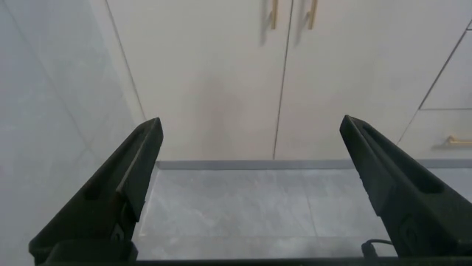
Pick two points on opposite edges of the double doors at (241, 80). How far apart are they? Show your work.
Physical span ≈ 76.5 cm
Opposite edges: (134, 80), (433, 80)
Apparent span = 433 - 134 = 299 px
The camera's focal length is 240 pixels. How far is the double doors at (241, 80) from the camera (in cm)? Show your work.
Distance from the camera = focal length * physical span / apparent span = 240 * 76.5 / 299 = 61.4 cm
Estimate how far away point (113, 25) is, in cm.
51.5
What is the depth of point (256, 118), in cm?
68.7
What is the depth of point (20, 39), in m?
0.34
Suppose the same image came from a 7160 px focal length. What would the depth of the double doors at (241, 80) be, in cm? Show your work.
Distance from the camera = focal length * physical span / apparent span = 7160 * 76.5 / 299 = 1831.9 cm
